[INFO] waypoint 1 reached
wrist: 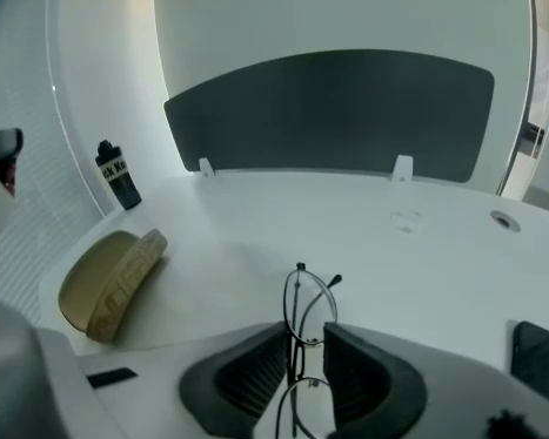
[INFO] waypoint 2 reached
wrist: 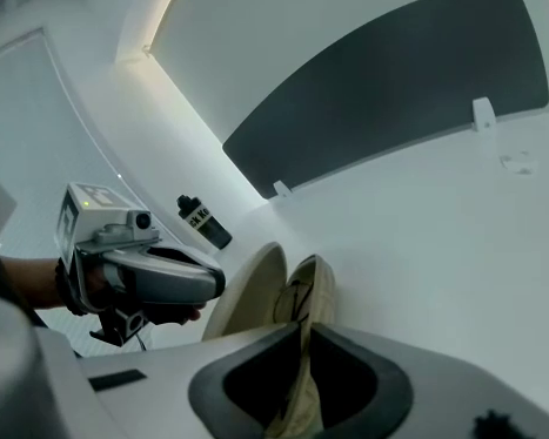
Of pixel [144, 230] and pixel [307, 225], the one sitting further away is pixel [307, 225].
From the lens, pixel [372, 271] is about 16.1 centimetres away.
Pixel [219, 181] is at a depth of 80.8 centimetres.
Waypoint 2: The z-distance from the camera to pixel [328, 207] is 33.1 centimetres.
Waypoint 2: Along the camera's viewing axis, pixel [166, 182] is 68.5 centimetres out.
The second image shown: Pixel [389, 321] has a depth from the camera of 11.2 centimetres.
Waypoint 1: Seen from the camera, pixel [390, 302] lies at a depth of 13.6 centimetres.
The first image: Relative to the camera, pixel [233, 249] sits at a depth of 24.9 centimetres.
